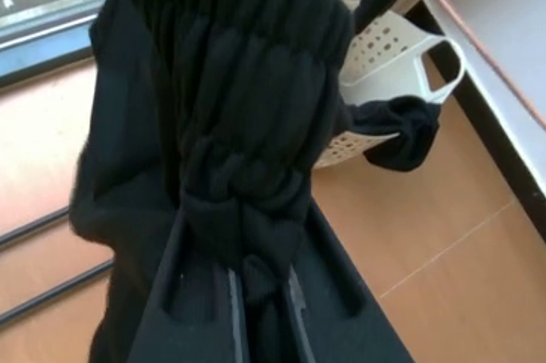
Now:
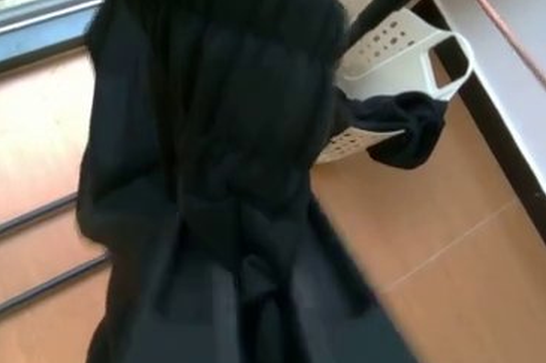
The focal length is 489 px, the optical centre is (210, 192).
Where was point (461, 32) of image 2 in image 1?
[453, 36]
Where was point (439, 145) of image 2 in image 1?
[433, 148]
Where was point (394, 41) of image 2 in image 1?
[387, 47]
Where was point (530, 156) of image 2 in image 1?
[526, 156]
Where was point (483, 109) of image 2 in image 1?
[479, 111]
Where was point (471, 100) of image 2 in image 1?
[467, 102]
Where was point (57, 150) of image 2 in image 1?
[60, 160]
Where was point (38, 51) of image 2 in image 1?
[39, 64]
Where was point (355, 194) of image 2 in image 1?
[353, 198]
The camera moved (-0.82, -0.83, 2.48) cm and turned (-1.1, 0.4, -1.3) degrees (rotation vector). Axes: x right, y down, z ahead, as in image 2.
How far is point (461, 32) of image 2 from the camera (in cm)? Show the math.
In image 1: (453, 36)
Lens distortion: small
With the camera's turn undone = (453, 36) rotated by (1.1, -0.4, 1.3) degrees = (454, 32)
Disparity in x = 454 − 461 = -7 px, too small to triangulate
Depth by eye ≈ 162.4 cm
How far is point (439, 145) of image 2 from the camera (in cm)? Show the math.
In image 1: (433, 148)
Lens distortion: small
With the camera's turn undone = (433, 148) rotated by (1.1, -0.4, 1.3) degrees = (430, 144)
Disparity in x = 430 − 439 = -9 px, too small to triangulate
Depth by eye ≈ 162.1 cm
